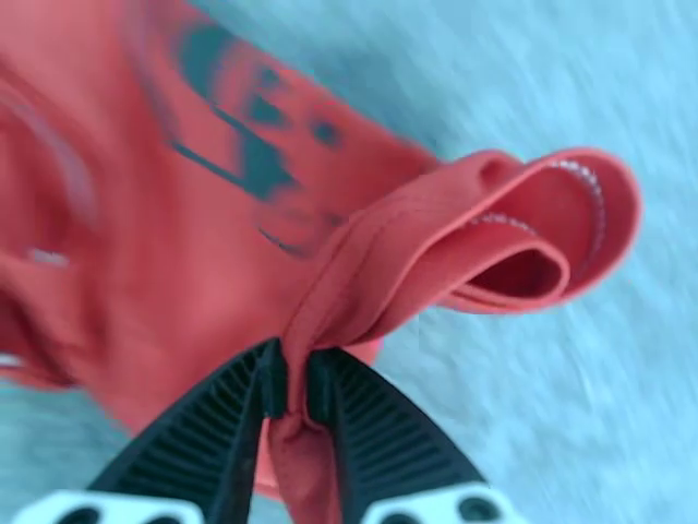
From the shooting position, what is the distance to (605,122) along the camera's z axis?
0.203 metres

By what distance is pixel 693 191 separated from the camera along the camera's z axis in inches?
7.97

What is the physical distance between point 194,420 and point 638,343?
0.592ft

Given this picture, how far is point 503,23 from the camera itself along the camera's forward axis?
0.672 ft

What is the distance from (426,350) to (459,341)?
1.4 cm

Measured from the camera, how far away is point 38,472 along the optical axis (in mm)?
194

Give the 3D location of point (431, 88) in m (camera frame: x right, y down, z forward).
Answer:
(0.037, -0.069, 0.204)

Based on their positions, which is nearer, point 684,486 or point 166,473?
point 166,473

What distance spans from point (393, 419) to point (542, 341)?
12.6 cm

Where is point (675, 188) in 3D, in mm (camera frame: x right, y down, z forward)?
(136, -28, 202)

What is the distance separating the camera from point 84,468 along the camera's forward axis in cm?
19.4

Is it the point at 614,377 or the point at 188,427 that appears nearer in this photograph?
the point at 188,427

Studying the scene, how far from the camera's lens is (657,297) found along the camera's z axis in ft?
0.656

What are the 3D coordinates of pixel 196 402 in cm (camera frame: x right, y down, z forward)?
(-2.9, 2.9, 9.9)

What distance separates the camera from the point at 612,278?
0.656 ft

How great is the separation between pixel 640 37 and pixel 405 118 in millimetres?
104

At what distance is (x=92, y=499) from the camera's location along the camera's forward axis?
72mm

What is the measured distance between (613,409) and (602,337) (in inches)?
1.12

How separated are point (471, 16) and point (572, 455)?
182 mm

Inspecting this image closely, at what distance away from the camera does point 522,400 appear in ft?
0.650

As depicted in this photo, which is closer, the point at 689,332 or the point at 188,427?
the point at 188,427
